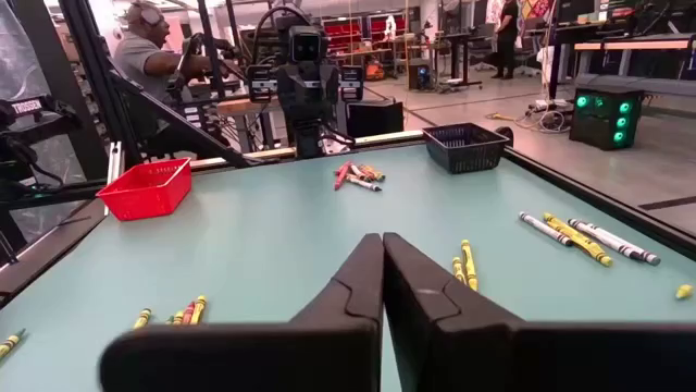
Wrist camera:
[request] Panning which way, right or left, would carry the yellow crayon at (588, 246) out of view before it ever reaches the centre?
[reply] left
[request] In a horizontally flipped copy of this photo, is the yellow crayon at (588, 246) to the right or left of the red crayon at (191, 305)?
[reply] left
[request] Scanning sideways across the image, starting from which edge, left or right, would the yellow-green crayon at (144, 317) turn up later?
[reply] right
[request] Rotate this image 180 degrees: would the yellow crayon at (588, 246) then appear higher than the yellow-green crayon at (144, 317)?
[reply] no
[request] Would swinging the camera left bring the yellow-green crayon at (144, 317) closer to the middle of the image?
[reply] yes
[request] If each object's y is its pixel distance from the top edge of the image, which is farther from zero, the yellow crayon at (588, 246) or the red crayon at (191, 305)?
[reply] the red crayon
